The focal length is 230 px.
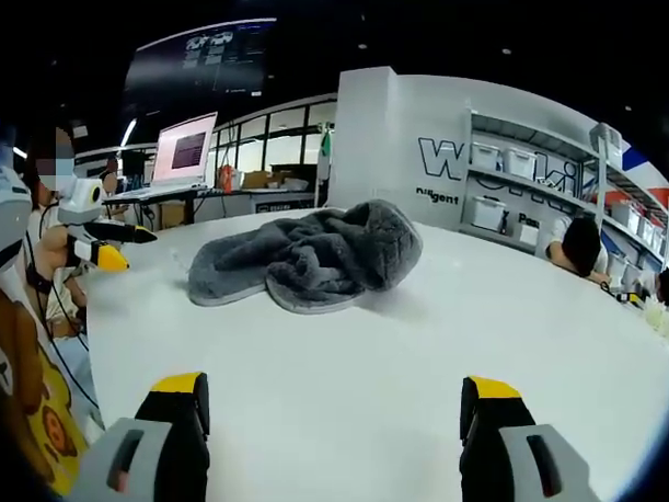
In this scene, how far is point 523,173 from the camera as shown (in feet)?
4.532

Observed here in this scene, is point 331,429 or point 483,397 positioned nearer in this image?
point 483,397

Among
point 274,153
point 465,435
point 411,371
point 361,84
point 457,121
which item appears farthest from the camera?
point 274,153

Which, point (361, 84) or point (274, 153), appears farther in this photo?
point (274, 153)

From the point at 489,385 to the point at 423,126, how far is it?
2.806 metres

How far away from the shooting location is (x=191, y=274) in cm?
26.1

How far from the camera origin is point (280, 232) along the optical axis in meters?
0.378

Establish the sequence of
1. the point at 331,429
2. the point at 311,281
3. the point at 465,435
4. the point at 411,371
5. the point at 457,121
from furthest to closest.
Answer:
the point at 457,121, the point at 311,281, the point at 411,371, the point at 331,429, the point at 465,435

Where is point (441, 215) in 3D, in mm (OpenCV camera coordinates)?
(1194, -414, 2368)

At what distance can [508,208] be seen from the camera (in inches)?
77.55

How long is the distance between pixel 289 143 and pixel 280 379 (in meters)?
4.379

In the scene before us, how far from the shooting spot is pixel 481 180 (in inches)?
81.20

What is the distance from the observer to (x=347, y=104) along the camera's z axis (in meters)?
2.516

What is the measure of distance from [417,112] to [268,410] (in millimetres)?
2917

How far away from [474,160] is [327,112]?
8.720 feet

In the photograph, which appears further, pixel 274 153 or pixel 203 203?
pixel 274 153

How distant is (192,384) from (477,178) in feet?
8.906

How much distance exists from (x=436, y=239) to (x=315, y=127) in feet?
11.763

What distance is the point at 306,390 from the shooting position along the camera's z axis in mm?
146

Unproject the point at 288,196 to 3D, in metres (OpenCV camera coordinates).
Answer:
(-0.521, -0.621, 2.549)

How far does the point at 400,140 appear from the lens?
239.9 cm

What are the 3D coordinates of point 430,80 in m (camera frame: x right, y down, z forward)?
(1.154, -2.110, 2.069)

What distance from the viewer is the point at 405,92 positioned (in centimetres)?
222.4
